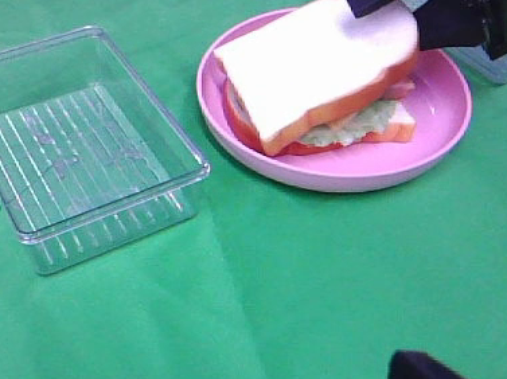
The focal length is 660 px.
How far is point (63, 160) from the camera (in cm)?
50.9
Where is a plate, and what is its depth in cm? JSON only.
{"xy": [439, 102], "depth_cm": 53.3}
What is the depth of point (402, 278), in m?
0.437
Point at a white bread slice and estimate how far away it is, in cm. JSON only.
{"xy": [319, 62], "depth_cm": 48.2}
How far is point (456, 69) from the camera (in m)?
0.530
